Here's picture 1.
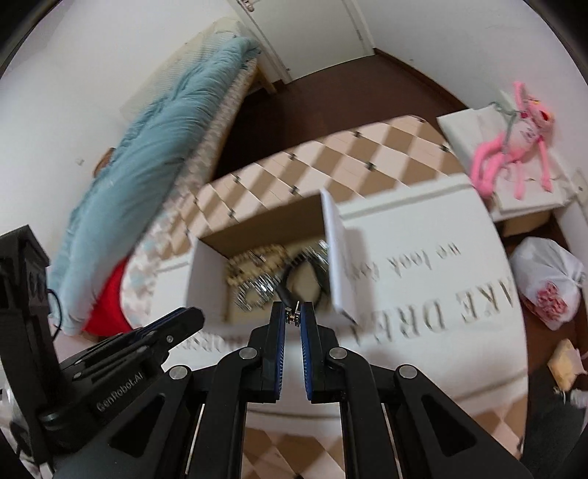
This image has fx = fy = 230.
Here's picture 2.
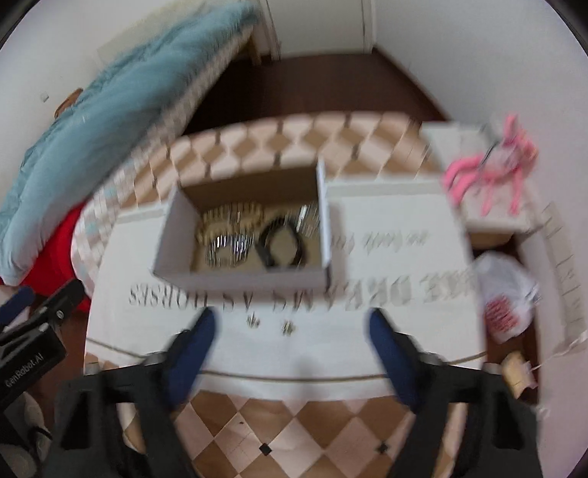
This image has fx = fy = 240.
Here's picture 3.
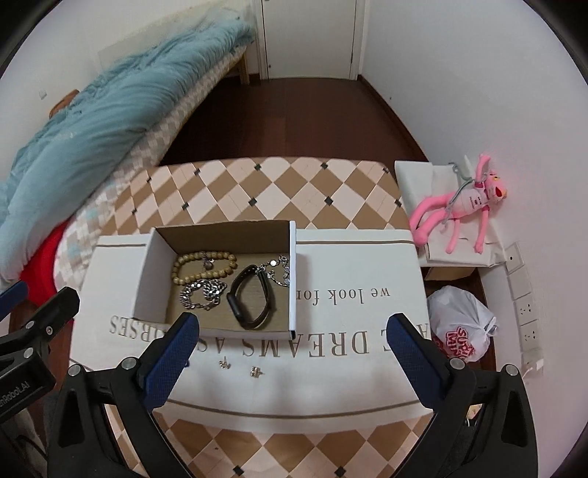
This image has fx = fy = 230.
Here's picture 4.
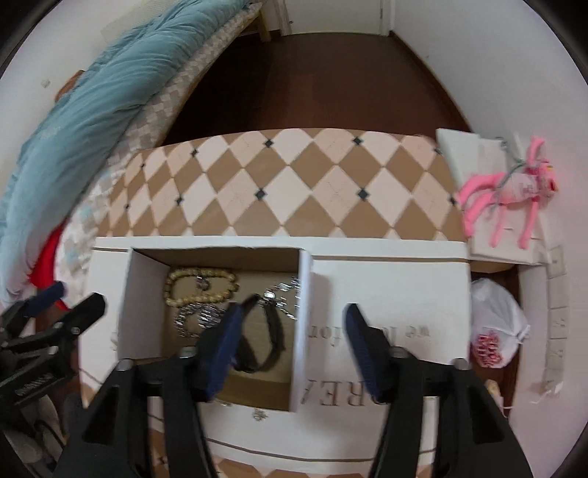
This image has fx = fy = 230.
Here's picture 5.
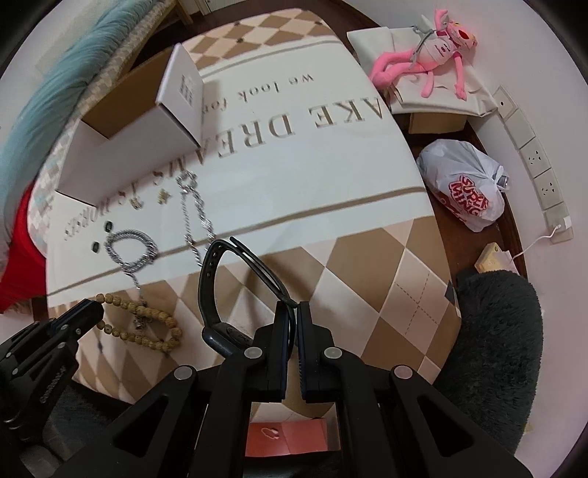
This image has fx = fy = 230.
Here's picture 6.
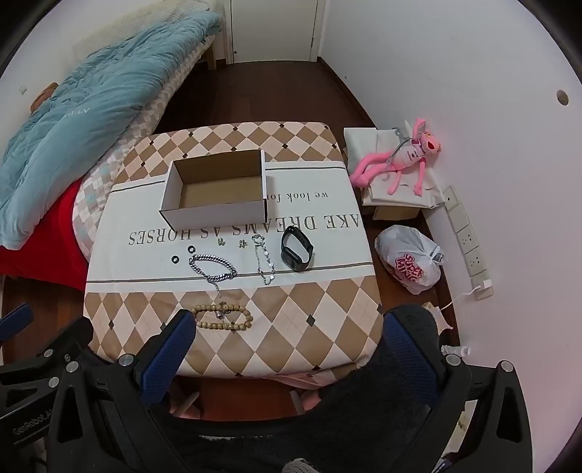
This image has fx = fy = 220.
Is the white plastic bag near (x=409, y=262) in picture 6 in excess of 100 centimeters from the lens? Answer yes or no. no
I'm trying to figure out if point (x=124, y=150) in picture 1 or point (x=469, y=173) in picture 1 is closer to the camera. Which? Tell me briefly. Point (x=469, y=173) in picture 1 is in front.
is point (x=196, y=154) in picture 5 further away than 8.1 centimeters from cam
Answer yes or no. yes
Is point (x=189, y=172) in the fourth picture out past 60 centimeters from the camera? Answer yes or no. no
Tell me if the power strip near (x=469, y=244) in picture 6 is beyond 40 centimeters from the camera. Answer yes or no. yes
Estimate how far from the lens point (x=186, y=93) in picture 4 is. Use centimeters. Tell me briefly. Approximately 49.1 centimeters.
